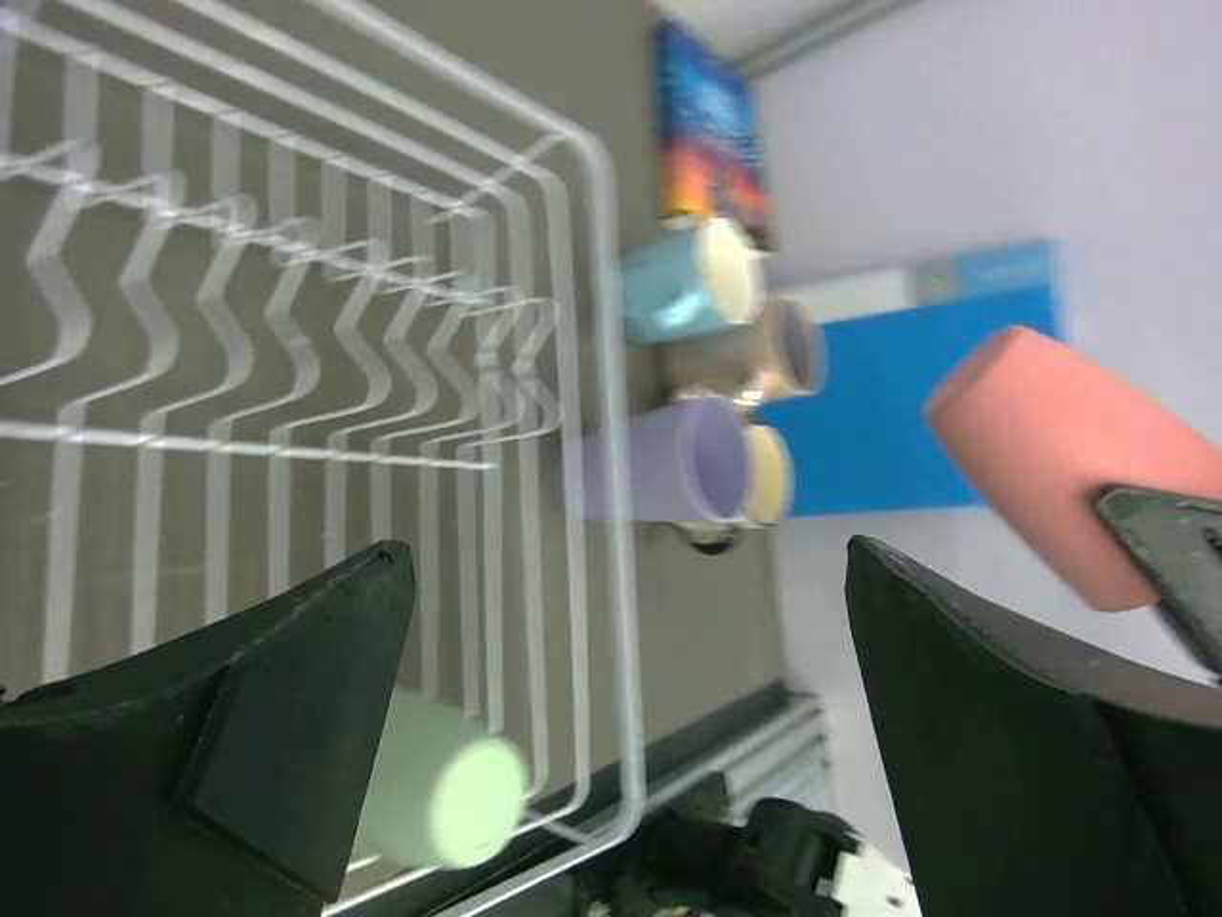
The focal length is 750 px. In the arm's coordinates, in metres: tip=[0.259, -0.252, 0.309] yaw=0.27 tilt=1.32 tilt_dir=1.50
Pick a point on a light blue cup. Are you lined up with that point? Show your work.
Light blue cup: at (694, 285)
Going straight down, the gripper lands at: (113, 619)
Gap right in the image ≈ 0.298 m
Gap up in the image ≈ 0.251 m
Image right, in the arm's axes = (cos(yaw), sin(yaw)) = (cos(0.27), sin(0.27)) = (0.964, 0.267)
Image up, in the arm's axes = (-sin(yaw), cos(yaw)) = (-0.267, 0.964)
Move = gap right * image right + gap up * image up = 0.298 * (0.964, 0.267) + 0.251 * (-0.267, 0.964) = (0.220, 0.322) m
Goal = tip + move = (0.259, -0.252) + (0.220, 0.322) = (0.479, 0.070) m
Length of the move = sqrt(0.220^2 + 0.322^2) = 0.390 m
Lined up (within 0.02 m)? 0.390 >= 0.02, so no
